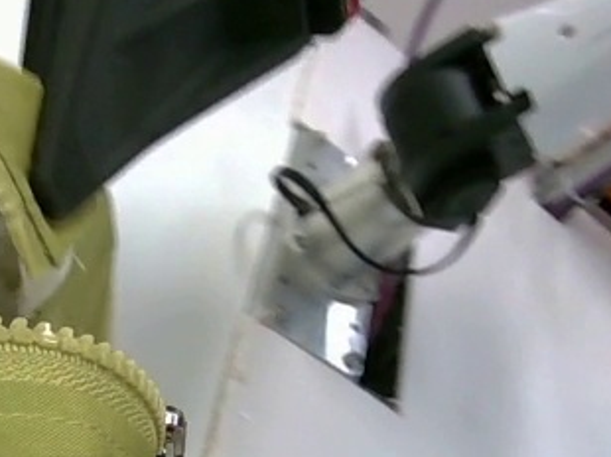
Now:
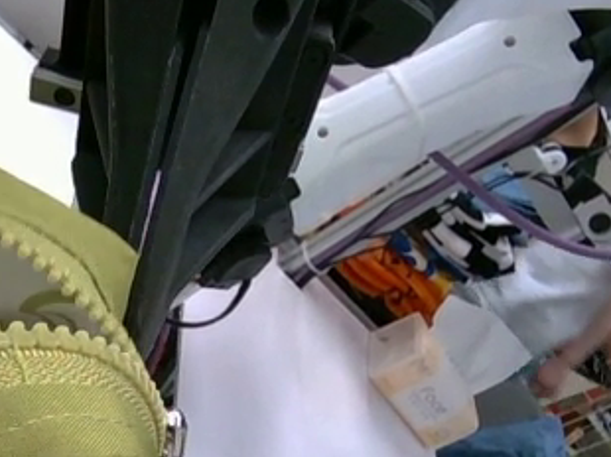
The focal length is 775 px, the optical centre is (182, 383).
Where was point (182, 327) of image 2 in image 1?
[410, 275]
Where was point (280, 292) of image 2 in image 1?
[534, 228]
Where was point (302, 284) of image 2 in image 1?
[562, 217]
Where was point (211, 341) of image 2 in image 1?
[446, 289]
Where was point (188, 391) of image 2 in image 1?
[418, 344]
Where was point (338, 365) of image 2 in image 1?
[607, 309]
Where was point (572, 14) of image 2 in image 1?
out of view
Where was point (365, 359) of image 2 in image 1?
out of view
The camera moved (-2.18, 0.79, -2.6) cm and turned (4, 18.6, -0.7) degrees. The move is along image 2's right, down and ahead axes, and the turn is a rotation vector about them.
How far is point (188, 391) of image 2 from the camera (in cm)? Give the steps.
Same point in image 1: (418, 344)
Lens distortion: small
Without the rotation = (418, 344) rotated by (-4, -18.6, 0.7) degrees = (159, 400)
Parallax in x = 159 - 188 = -29 px
Pixels from centre = 159 - 182 = -23 px
Depth = (focal length * move right - pixels from centre * move ahead) / parallax = (775 * (-2.18) - (-23) * (-2.6)) / (-29) = (-1689.5 - 59.8) / (-29) = -1749.3 / (-29) = 60.3 cm
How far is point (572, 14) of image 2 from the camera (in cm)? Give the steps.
Same point in image 1: out of view, so can't triangulate
Depth by eye ~ 43.6 cm
